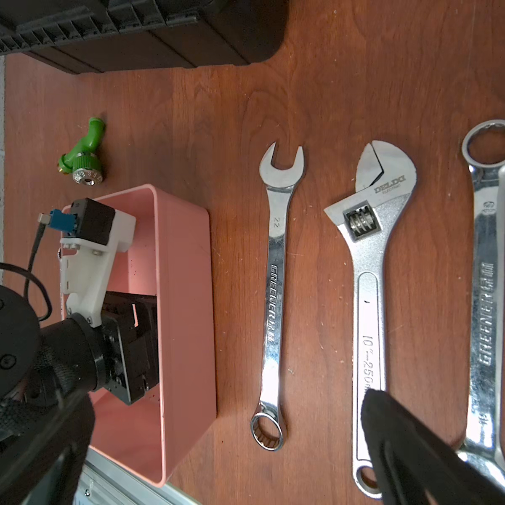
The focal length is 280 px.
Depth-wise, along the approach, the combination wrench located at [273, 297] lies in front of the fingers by 5.9 in.
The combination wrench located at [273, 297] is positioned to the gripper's right.
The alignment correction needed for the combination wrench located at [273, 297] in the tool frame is 1.4 in to the right and 2.4 in down.
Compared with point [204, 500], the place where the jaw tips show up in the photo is higher.
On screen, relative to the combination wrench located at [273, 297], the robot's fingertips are lower.
